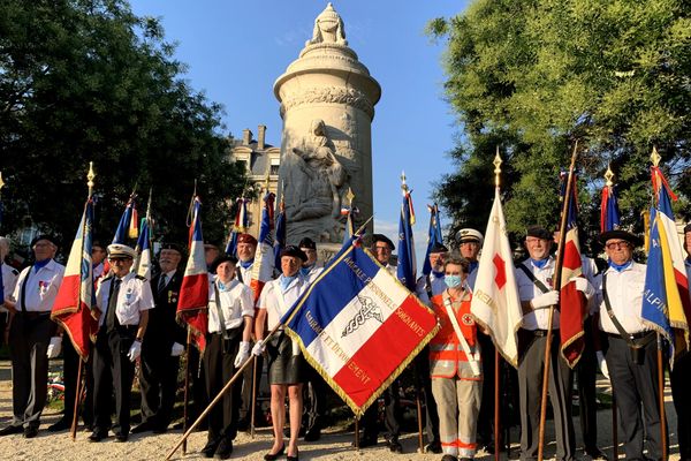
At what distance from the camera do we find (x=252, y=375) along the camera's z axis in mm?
6375

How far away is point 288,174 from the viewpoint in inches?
443

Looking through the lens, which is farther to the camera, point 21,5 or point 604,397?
point 21,5

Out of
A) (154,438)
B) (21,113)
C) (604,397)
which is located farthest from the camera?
(21,113)

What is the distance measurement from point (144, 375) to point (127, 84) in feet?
31.6

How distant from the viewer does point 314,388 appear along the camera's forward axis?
21.1 ft

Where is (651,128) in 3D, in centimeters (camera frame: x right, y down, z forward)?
(546, -182, 984)

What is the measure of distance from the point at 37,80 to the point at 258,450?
11.3 metres

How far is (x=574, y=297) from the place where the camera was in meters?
5.04

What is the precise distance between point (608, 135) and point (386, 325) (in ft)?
29.2

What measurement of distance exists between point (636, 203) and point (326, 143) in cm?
668

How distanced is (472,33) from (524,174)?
5.38 metres

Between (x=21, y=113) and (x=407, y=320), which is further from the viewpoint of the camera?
(x=21, y=113)

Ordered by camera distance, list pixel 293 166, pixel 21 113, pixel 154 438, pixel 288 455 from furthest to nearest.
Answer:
pixel 21 113, pixel 293 166, pixel 154 438, pixel 288 455

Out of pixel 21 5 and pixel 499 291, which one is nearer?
pixel 499 291

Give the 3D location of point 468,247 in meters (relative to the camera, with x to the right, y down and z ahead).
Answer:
(1.44, 0.20, 6.46)

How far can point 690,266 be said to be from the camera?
564 cm

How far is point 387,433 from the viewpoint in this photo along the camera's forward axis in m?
5.89

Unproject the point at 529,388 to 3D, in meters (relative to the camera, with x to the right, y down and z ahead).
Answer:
(1.71, 1.47, 5.12)

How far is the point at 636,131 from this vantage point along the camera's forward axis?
33.6 ft

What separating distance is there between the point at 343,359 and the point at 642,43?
27.4ft

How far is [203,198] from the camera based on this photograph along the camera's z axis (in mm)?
17000

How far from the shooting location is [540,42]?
40.2ft
